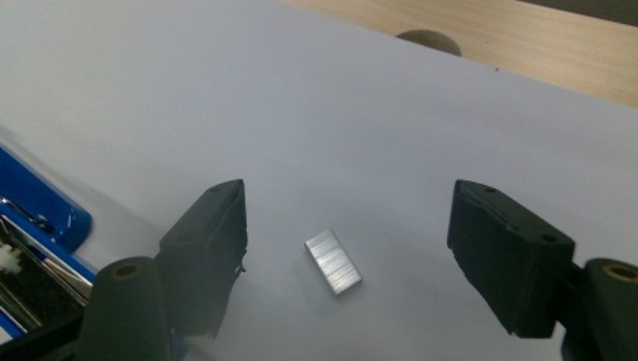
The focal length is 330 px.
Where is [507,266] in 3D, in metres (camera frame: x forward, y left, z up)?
(0.072, -0.042, -0.019)

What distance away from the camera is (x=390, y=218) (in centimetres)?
14.0

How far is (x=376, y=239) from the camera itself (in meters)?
0.136

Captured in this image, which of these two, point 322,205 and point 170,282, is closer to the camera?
point 170,282

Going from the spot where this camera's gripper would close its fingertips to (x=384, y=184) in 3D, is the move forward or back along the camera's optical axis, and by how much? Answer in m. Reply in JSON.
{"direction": "forward", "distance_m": 0.036}

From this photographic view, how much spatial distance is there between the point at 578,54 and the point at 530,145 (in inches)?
4.34

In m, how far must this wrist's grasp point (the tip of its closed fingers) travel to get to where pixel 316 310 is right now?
0.046

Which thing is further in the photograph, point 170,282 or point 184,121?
point 184,121

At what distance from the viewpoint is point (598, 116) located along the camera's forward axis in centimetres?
15.7

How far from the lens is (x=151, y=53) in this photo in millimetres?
208

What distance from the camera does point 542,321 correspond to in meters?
0.067

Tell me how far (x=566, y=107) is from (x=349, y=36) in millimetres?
123

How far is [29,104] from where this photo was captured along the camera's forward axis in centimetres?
19.4

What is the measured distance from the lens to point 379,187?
0.148 meters

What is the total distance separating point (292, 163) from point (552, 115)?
0.130 m

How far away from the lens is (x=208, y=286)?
6.4 centimetres

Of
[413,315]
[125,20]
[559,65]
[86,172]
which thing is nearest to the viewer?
[413,315]

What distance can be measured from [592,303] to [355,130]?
0.121 m

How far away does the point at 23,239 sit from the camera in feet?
0.371

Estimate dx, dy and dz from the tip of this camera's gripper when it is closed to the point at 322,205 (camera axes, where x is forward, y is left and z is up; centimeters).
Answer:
(3.3, 0.7, -0.5)

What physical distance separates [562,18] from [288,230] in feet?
0.803

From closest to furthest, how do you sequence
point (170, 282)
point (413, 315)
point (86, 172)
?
1. point (170, 282)
2. point (413, 315)
3. point (86, 172)

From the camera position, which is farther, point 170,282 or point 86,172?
point 86,172

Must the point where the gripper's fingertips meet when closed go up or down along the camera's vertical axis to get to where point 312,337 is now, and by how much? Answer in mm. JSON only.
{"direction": "down", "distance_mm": 51}

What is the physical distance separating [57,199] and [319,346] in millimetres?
133

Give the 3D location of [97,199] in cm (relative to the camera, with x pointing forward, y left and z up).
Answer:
(15.7, 10.7, -0.9)

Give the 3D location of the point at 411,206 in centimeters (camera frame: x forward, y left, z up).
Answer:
(14.2, -4.0, -1.2)
